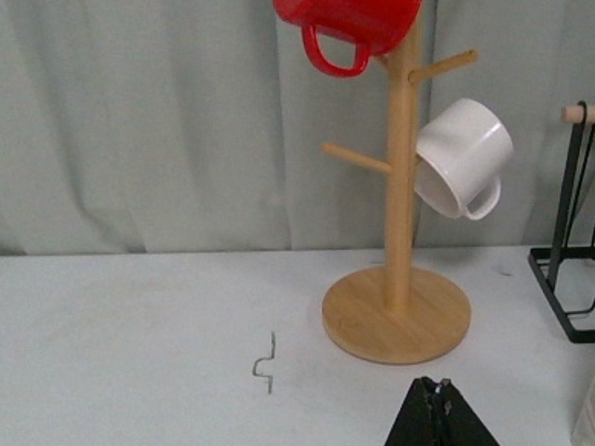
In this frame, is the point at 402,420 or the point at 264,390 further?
the point at 264,390

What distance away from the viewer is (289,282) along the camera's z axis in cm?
57.6

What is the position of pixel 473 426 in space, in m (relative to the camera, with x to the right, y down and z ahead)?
(0.024, 0.028, 0.082)

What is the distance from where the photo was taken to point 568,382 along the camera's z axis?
436 mm

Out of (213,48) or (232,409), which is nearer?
(232,409)

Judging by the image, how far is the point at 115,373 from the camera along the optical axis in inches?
18.99

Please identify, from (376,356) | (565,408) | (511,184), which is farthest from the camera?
(511,184)

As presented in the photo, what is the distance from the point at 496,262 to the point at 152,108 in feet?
1.131

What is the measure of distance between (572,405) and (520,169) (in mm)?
220

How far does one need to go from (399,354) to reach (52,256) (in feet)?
1.243

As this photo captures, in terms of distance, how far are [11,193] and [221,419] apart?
0.301m

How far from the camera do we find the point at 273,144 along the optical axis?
0.539m

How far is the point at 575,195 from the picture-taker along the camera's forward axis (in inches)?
20.59

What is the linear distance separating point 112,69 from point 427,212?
0.991 feet

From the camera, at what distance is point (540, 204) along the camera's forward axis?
0.568m

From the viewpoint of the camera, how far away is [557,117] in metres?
0.514

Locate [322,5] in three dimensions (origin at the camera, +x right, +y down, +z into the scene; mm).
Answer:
(15, -119, 341)

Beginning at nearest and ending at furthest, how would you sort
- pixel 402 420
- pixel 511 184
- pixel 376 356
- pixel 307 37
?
pixel 402 420
pixel 307 37
pixel 376 356
pixel 511 184

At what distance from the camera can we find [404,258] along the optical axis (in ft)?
1.554

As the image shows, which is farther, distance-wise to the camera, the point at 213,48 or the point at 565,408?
the point at 213,48

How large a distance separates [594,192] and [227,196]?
33.8 centimetres

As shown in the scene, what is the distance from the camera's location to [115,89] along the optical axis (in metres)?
0.507

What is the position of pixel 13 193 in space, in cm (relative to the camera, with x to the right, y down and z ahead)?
(-25.4, -2.5, 58.2)
